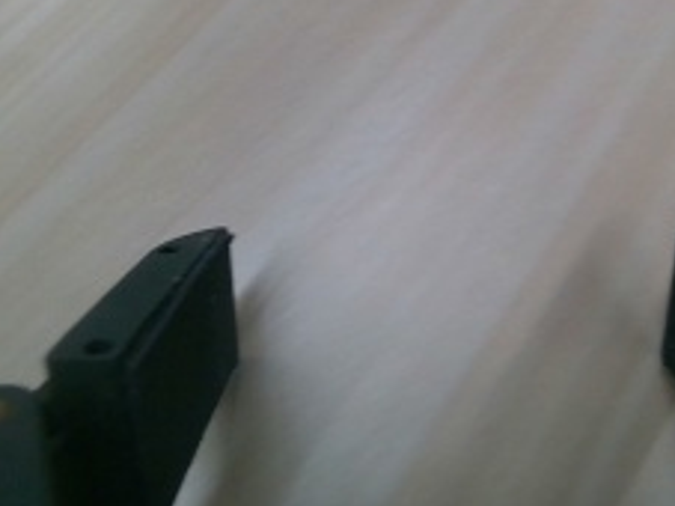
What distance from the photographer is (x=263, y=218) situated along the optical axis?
0.116 metres

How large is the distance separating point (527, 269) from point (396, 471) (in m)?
0.040

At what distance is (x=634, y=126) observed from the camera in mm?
118

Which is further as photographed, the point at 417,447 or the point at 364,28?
the point at 364,28

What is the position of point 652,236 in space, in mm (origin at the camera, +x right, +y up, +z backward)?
(56, 3, -109)

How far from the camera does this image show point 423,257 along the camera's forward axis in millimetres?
111

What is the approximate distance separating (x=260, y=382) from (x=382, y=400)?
0.020m

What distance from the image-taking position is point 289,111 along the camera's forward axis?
0.407ft

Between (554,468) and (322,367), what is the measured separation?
0.039 metres

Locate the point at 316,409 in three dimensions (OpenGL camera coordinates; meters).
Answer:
(-0.003, -0.024, -0.103)

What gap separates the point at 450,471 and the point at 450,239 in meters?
0.038

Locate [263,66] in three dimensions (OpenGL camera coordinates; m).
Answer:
(-0.015, 0.037, -0.129)

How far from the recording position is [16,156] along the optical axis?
0.124 metres

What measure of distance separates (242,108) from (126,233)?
3.2cm

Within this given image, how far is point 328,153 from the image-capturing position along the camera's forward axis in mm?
120

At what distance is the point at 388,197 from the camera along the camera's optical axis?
116 millimetres

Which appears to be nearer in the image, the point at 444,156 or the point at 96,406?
the point at 96,406

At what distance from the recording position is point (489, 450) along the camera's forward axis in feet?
0.323

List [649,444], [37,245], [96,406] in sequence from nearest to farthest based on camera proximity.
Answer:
[96,406]
[649,444]
[37,245]

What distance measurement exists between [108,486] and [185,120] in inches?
2.94

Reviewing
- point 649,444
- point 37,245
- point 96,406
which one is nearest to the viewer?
point 96,406

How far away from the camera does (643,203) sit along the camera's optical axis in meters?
0.112
